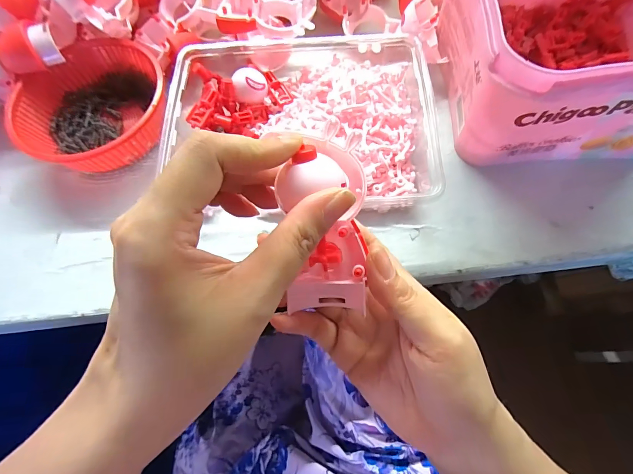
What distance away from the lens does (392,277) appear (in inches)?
6.66

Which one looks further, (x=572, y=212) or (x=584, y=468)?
(x=584, y=468)

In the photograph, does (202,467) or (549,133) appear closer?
(549,133)

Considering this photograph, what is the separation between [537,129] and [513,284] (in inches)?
31.23

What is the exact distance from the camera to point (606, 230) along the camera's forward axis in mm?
273

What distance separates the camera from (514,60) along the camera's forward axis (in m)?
0.21

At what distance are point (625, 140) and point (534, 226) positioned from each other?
96 mm

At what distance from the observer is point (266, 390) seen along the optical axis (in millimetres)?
470

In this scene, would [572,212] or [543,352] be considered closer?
[572,212]

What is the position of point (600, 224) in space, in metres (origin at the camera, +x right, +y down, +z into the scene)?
(0.233, -0.010, 0.276)

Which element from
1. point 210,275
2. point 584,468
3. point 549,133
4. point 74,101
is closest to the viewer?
point 210,275

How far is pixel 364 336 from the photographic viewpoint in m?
0.20

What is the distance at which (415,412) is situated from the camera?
184mm

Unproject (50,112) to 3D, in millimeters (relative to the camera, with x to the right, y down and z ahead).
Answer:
(-258, -121, 326)

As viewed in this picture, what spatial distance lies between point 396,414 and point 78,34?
0.45 meters

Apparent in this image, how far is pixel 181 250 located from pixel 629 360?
101.2 cm

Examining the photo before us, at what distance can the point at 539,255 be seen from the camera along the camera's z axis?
0.27 m

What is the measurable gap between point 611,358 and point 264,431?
2.742 ft

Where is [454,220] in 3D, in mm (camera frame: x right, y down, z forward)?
(119, -14, 289)

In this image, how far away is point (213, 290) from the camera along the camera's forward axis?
0.13 metres

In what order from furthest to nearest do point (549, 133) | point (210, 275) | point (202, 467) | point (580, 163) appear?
1. point (202, 467)
2. point (580, 163)
3. point (549, 133)
4. point (210, 275)

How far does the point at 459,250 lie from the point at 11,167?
0.42 meters

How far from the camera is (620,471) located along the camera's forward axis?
0.83 metres
